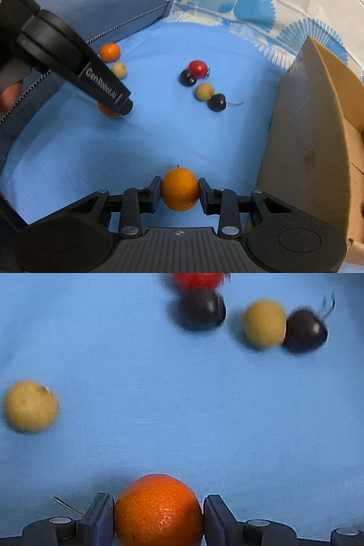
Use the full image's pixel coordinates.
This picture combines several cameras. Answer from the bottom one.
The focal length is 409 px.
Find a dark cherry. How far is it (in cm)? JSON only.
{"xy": [306, 330], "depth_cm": 22.7}
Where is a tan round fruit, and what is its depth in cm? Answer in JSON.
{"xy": [30, 406], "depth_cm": 19.1}
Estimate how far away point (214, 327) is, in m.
0.237
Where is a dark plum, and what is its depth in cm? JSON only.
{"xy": [200, 309], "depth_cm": 22.8}
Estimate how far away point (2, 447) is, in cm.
20.4
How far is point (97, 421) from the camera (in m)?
0.214
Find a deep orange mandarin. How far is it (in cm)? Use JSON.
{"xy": [159, 522], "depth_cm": 13.7}
